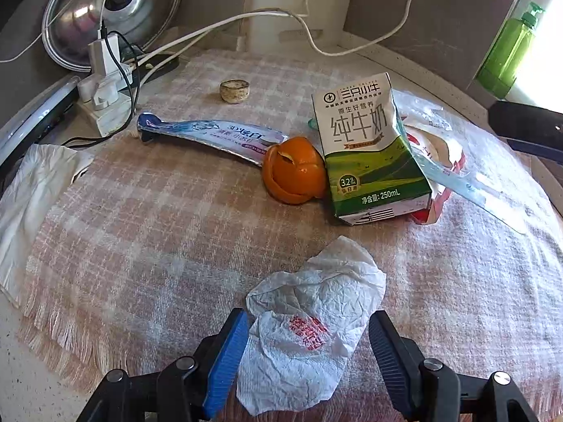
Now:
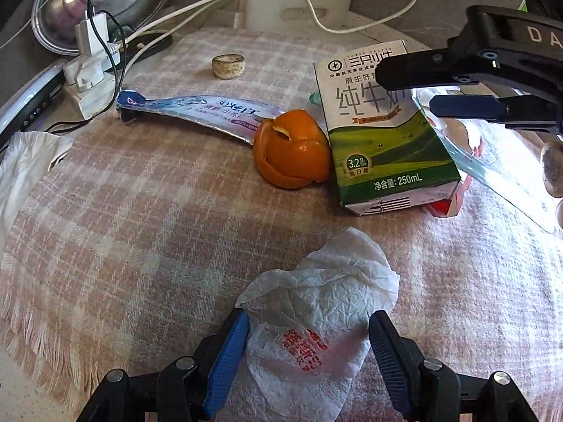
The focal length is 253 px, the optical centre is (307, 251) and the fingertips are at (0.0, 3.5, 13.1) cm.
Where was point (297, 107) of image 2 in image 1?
[297, 132]
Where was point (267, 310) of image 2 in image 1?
[274, 303]
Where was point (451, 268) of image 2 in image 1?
[433, 268]
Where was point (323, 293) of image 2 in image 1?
[322, 288]
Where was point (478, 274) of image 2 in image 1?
[457, 273]
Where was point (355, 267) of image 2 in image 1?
[346, 266]
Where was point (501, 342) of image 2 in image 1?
[481, 331]
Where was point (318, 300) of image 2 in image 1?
[317, 294]
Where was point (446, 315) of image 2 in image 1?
[427, 306]
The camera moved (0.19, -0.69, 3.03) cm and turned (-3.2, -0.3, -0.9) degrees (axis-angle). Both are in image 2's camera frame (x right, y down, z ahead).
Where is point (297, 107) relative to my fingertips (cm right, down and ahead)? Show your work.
In image 1: (297, 132)
Lens distortion: too large to triangulate
Depth by eye ≈ 19.9 cm
Right of the camera ≈ -0.9 cm
Down from the camera ≈ -12.8 cm
Offset = (right, down, depth) − fingertips = (-0.9, -12.8, 19.9) − (0.0, 3.5, 13.1) = (-0.9, -16.3, 6.8) cm
Is that point where the fingertips would close? no
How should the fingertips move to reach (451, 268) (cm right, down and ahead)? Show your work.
In image 1: (433, 268)
Lens distortion: too large to triangulate
Depth by eye ≈ 15.0 cm
Right of the camera ≈ 9.7 cm
Down from the camera ≈ 1.2 cm
Offset = (right, down, depth) − fingertips = (9.7, 1.2, 15.0) − (0.0, 3.5, 13.1) = (9.7, -2.3, 1.9) cm
Is that point where the fingertips would close? no
